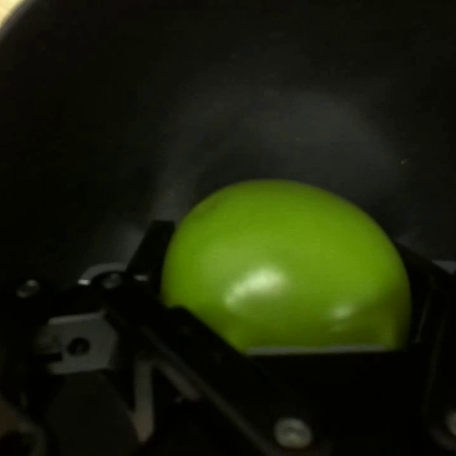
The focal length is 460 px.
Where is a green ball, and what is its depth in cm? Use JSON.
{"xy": [285, 268], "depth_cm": 11.6}
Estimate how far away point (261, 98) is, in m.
0.162
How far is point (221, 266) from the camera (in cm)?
12.0
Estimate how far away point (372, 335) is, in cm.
11.6
